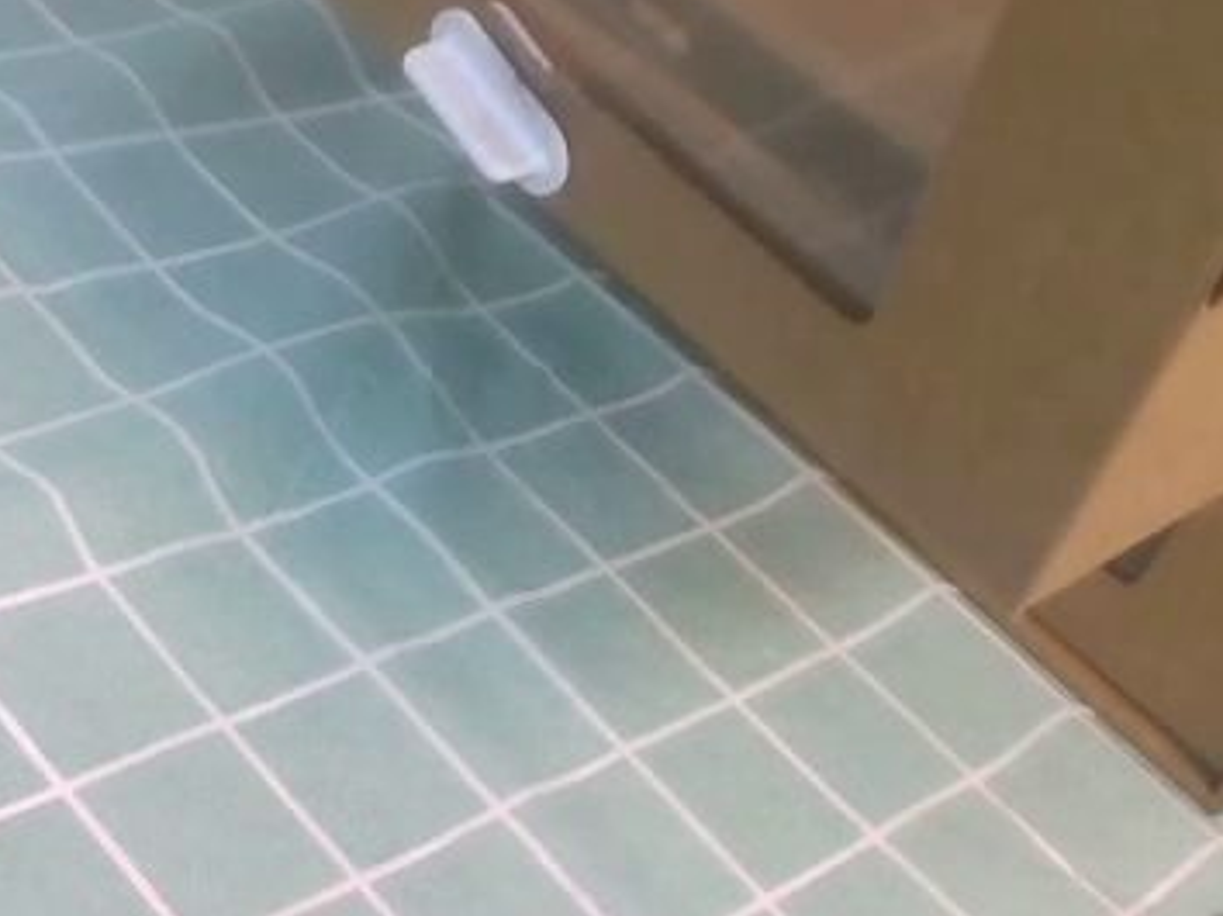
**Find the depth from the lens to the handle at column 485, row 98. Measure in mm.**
I'd estimate 361 mm.

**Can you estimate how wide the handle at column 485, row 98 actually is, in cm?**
My estimate is 1.5 cm.

